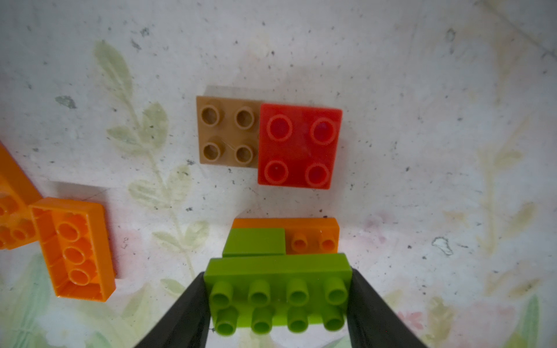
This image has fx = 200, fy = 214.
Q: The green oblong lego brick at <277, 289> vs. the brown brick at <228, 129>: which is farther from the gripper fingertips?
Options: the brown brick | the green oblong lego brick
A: the brown brick
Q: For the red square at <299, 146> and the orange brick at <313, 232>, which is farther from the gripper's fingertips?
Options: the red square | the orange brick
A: the red square
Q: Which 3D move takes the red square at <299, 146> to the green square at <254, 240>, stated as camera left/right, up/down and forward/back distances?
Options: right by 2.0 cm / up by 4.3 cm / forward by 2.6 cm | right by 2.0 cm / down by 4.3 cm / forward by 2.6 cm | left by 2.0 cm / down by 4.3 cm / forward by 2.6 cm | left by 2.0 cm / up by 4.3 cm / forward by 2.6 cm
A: left by 2.0 cm / down by 4.3 cm / forward by 2.6 cm
